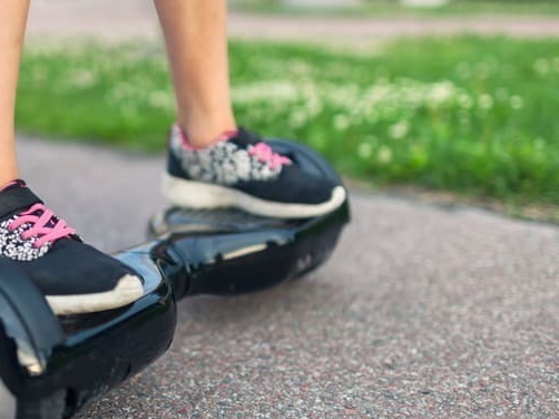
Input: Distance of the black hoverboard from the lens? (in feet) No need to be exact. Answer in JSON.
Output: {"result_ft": 4}
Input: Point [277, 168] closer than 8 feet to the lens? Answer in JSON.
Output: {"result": true}
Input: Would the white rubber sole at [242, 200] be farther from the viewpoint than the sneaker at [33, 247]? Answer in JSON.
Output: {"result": true}
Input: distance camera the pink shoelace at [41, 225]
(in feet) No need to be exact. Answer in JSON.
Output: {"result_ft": 4}
